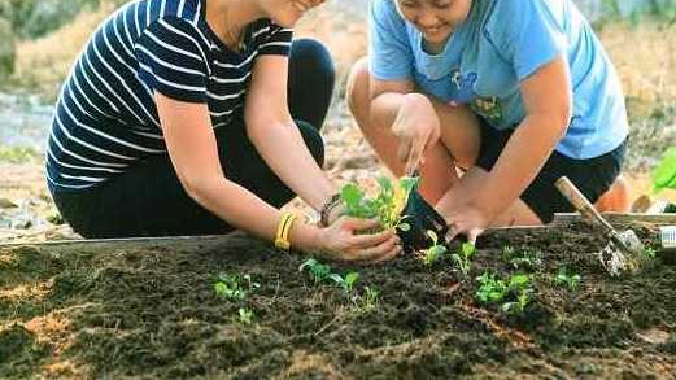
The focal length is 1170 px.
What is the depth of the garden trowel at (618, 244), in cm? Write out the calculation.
Edge pixels: (564, 176), (623, 275)
True size: about 27.8 cm
Size in the image = sqrt((623 - 564)^2 + (275 - 176)^2) = 115 px
Distance from the camera = focal length * true size / size in the image = 1170 * 27.8 / 115 = 282.8 cm
